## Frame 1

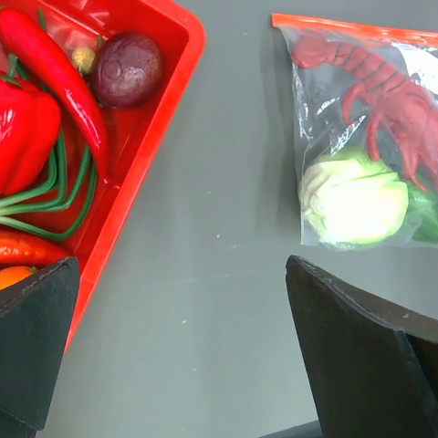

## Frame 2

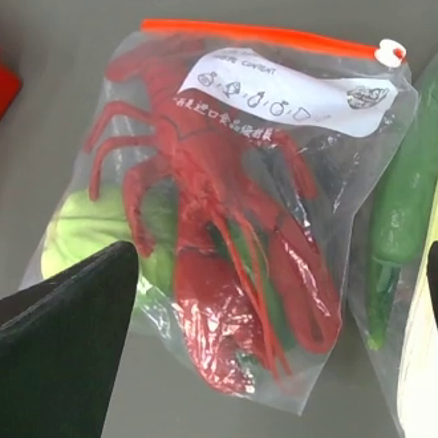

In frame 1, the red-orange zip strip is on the right.
